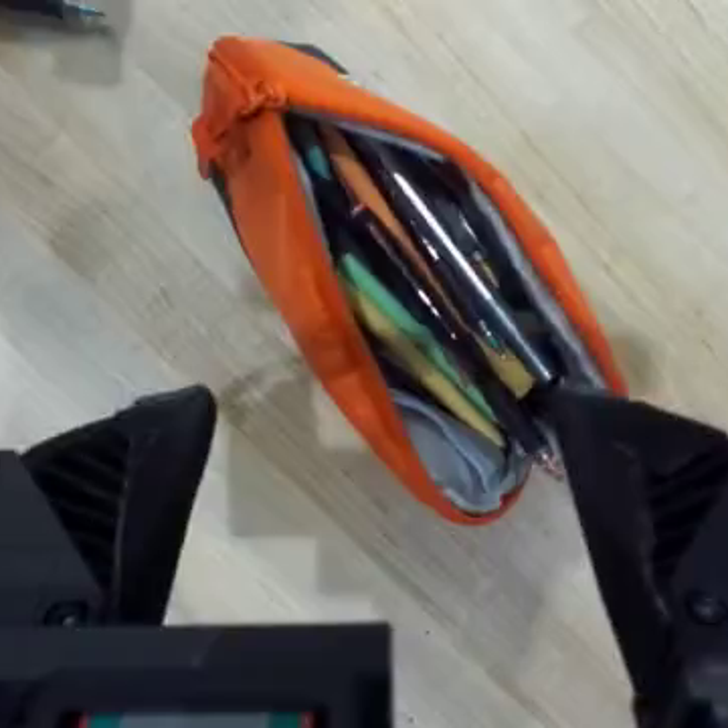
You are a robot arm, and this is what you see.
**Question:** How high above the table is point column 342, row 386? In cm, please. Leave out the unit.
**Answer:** 7.5

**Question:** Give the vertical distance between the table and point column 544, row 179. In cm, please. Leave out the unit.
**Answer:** 0.0

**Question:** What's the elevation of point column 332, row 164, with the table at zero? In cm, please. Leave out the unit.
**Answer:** 3.8

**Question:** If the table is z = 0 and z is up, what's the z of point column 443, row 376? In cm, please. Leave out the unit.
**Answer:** 2.8

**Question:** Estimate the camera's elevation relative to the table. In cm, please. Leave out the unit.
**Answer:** 36.2

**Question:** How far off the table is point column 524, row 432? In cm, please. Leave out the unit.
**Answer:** 4.3

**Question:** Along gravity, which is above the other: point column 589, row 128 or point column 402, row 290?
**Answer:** point column 402, row 290

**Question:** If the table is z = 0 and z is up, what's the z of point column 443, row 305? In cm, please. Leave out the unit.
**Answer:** 4.0

